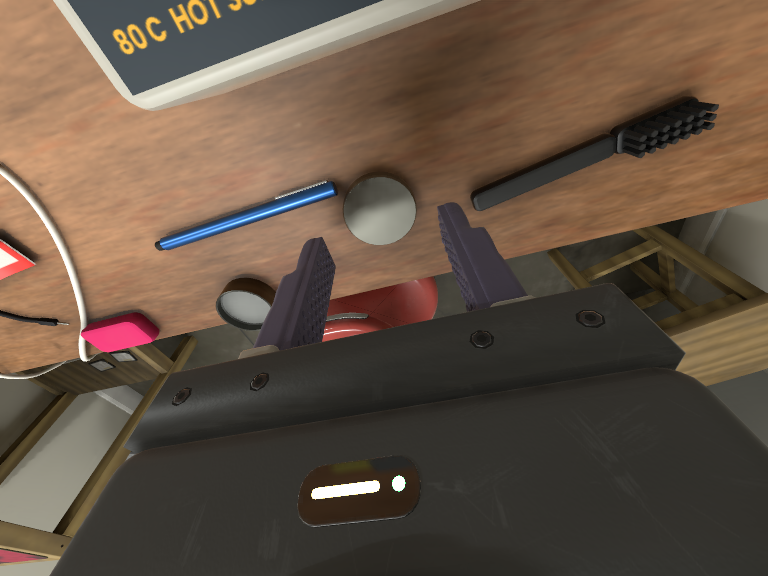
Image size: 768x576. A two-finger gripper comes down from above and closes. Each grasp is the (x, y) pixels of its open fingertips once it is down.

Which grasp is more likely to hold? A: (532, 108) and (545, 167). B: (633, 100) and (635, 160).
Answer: B

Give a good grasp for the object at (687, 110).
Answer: [[613, 90], [633, 177]]

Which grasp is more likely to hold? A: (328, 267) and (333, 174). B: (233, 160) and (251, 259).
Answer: B

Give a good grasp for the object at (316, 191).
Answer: [[227, 191], [258, 237]]

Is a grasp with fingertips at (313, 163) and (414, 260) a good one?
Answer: No

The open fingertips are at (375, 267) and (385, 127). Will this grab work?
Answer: Yes

